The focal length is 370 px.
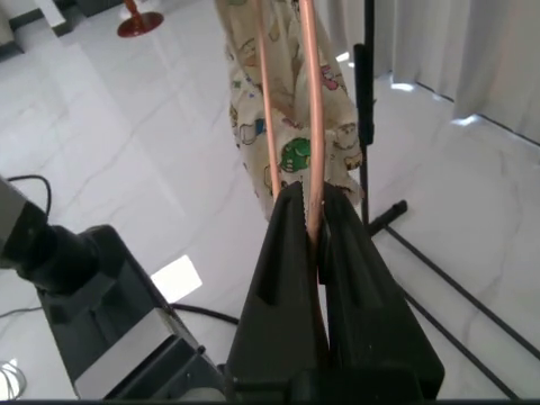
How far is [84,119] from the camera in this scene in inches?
84.70

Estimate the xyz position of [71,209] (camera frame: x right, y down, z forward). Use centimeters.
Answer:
(-92.5, 3.4, 170.2)

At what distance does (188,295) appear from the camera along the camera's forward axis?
132.3 centimetres

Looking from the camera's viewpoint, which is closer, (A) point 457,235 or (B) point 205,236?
(A) point 457,235

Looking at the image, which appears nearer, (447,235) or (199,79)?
(447,235)

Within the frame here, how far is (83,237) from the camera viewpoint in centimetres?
54.8

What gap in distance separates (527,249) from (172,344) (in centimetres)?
119.1

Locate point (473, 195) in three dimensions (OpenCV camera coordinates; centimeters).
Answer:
(75.6, -2.7, 132.6)

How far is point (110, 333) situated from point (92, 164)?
1.603 meters

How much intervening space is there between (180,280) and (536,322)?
3.816 ft

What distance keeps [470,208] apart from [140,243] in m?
1.293

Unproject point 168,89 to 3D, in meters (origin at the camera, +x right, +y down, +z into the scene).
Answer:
(-0.610, -0.677, 2.186)

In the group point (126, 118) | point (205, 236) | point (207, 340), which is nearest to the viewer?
point (207, 340)

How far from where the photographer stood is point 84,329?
19.71 inches

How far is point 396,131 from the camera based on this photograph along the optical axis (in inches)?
63.54

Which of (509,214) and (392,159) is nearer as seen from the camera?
(509,214)

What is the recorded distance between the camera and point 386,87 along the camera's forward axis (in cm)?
181.2

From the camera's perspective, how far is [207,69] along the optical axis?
7.374 ft

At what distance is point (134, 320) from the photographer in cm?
49.0

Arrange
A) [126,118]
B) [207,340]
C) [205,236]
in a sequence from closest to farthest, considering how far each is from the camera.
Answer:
[207,340], [205,236], [126,118]

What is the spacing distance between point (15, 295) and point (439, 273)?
5.276 ft

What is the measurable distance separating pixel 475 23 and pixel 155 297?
140.5 centimetres

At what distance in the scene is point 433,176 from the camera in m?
1.423
